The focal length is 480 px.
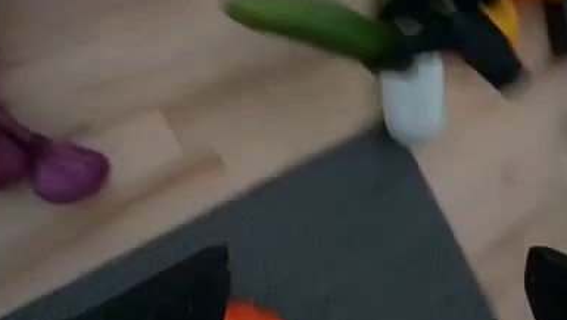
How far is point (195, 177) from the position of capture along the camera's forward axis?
1.330 feet

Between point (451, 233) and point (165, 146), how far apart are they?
0.944 feet

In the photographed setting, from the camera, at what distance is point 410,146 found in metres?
0.474

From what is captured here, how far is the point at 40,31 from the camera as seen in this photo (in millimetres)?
393

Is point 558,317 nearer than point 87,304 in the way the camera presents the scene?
Yes

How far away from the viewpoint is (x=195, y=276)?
0.285 ft

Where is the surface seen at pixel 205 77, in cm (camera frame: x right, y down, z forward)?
(-6.5, -7.0, 42.5)

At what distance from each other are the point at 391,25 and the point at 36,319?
343 millimetres

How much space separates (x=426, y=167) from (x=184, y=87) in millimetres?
244

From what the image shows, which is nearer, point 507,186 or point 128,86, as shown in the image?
point 128,86

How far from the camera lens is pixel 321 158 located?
44.2 centimetres

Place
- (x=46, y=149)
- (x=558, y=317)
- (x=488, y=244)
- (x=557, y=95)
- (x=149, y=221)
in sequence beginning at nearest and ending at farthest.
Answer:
(x=558, y=317), (x=46, y=149), (x=149, y=221), (x=488, y=244), (x=557, y=95)

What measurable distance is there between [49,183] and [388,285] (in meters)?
0.292

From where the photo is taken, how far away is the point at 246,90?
17.10 inches

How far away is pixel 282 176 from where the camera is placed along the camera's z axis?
1.403 ft

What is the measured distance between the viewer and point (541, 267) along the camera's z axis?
0.305 ft

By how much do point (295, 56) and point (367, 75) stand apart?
76mm

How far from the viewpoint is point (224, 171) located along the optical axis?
1.358 ft

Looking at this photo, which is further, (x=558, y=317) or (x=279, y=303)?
(x=279, y=303)

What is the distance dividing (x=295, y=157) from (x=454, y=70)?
0.703 feet

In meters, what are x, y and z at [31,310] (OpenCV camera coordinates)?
(-0.177, 0.107, 0.353)

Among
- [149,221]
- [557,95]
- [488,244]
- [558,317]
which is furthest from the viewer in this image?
[557,95]

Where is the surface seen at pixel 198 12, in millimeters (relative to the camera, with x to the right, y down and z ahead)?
(-73, -128, 435)
